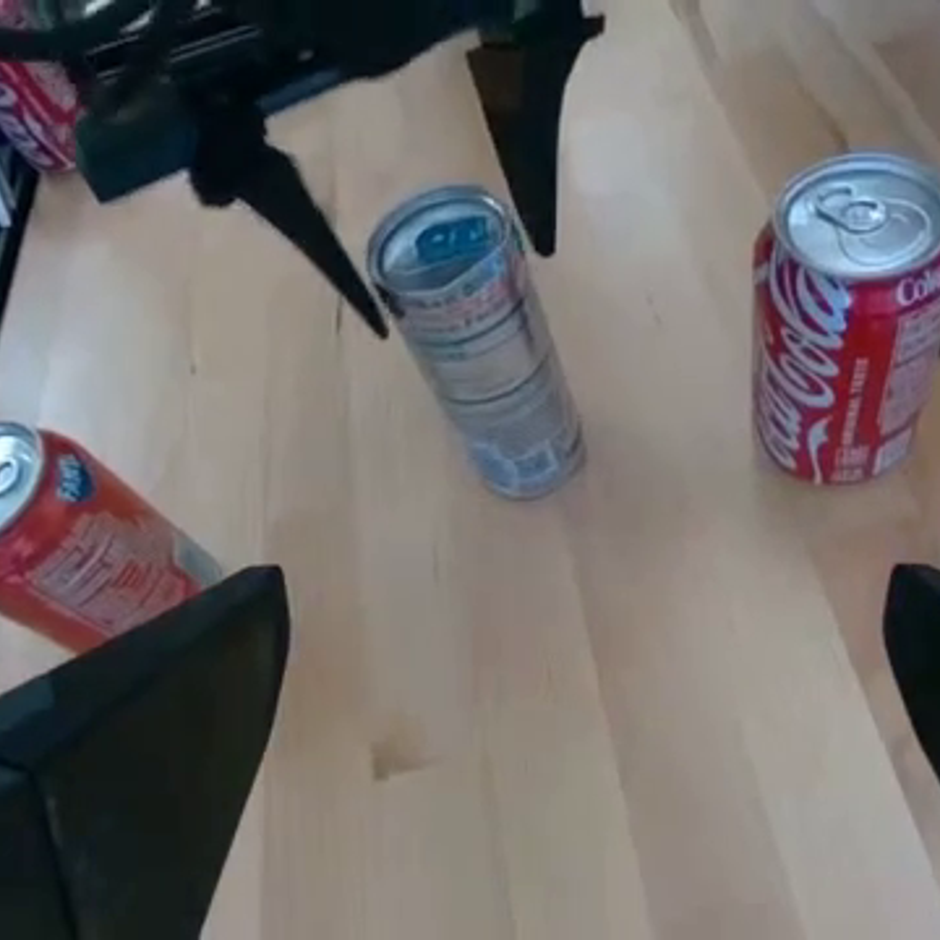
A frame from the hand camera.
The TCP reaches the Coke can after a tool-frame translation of 3.8 inches to the right, 0.3 inches up and 6.5 inches forward.
